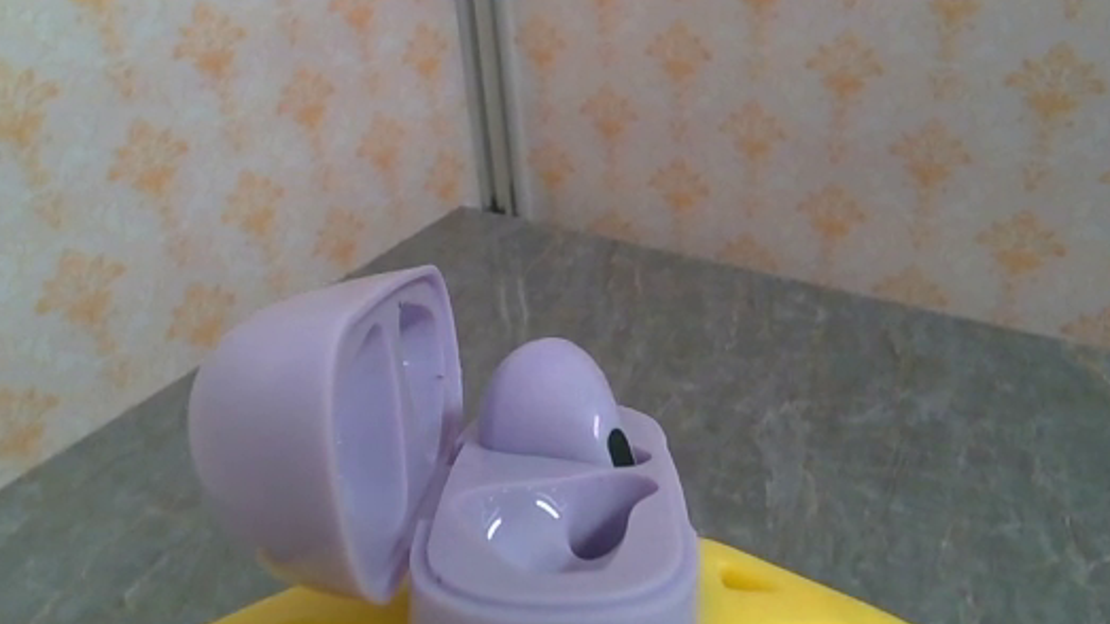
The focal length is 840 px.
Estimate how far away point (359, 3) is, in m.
0.69
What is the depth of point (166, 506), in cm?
49.7
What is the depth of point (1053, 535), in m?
0.43
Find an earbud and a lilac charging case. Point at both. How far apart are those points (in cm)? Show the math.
Earbud: at (548, 406), depth ≈ 7.6 cm
Lilac charging case: at (321, 389), depth ≈ 5.6 cm
Difference across the image ≈ 1.6 cm
Depth difference = 7.6 − 5.6 = 2.0 cm
Distance = √(difference across the image² + depth difference²) = √(1.6² + 2.0²) = 2.6 cm
